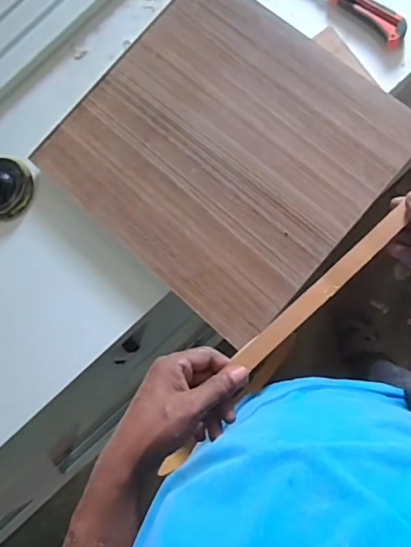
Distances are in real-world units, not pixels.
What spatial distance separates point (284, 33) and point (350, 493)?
2.005 ft

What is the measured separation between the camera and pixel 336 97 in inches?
24.61

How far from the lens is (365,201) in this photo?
1.948 feet

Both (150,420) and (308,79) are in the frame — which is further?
(308,79)

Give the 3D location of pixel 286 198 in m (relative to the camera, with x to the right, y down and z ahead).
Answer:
(0.111, -0.103, 0.626)

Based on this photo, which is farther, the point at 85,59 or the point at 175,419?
the point at 85,59

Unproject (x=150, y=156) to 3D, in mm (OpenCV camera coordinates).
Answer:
(-75, -168, 687)

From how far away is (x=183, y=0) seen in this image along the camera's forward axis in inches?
27.91

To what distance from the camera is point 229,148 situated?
652 mm

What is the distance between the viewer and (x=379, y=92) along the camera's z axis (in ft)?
2.00

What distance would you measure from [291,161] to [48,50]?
443 millimetres

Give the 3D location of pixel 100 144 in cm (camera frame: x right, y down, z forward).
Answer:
(-14.8, -18.8, 70.7)

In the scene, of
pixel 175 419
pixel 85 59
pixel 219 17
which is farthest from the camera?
pixel 85 59

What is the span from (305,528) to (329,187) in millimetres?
441

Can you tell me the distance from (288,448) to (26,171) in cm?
59.2

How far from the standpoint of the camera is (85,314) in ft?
2.31

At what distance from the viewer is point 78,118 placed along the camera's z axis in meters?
0.73

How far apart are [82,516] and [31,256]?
0.44 m

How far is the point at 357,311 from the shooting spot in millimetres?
1341

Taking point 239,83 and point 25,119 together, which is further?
point 25,119

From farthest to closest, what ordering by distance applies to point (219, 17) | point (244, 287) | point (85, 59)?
point (85, 59) > point (219, 17) > point (244, 287)

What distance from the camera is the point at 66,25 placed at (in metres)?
0.78

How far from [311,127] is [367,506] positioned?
0.49 metres
